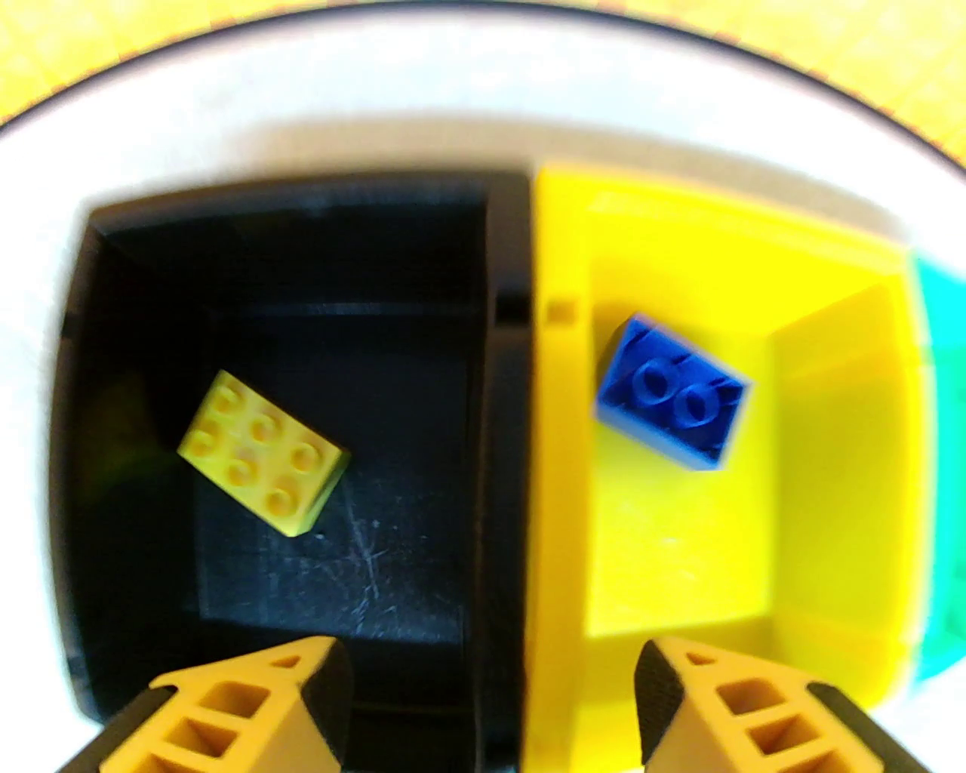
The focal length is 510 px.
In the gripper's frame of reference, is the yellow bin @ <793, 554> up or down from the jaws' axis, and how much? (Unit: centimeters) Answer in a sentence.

For the arm to point straight at the yellow bin @ <793, 554>, its up/down shift in the gripper's own frame is 3.9 centimeters down.

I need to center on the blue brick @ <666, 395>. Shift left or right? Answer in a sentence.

With the gripper as reference, the blue brick @ <666, 395> sits to the right.

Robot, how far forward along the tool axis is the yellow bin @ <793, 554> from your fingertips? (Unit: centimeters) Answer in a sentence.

Moving straight along its axis, the tool tip reaches the level of the yellow bin @ <793, 554> after 4.7 centimeters.

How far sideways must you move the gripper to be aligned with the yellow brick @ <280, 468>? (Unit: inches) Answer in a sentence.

Laterally, the yellow brick @ <280, 468> lies away from the gripper tips by 2.1 inches left.

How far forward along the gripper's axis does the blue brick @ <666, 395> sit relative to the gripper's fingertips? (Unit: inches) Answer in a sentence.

The axial distance from the jaws to the blue brick @ <666, 395> is 2.9 inches.

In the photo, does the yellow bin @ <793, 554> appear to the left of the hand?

no

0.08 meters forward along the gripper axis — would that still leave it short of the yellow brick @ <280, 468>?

no

